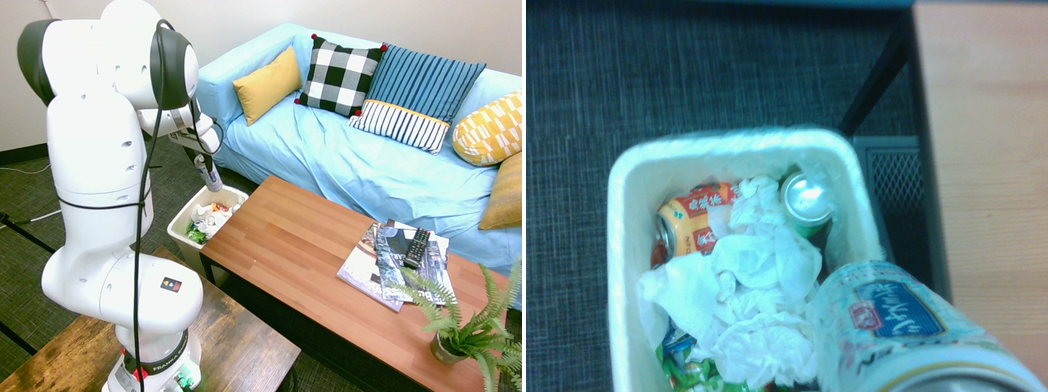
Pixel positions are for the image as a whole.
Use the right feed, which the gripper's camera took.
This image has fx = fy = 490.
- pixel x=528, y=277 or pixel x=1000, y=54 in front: pixel x=1000, y=54
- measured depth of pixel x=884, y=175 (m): 0.746
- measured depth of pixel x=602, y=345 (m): 0.734
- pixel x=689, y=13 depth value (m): 0.826
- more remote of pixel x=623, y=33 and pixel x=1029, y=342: pixel x=623, y=33
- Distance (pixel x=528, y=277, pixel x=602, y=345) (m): 0.150
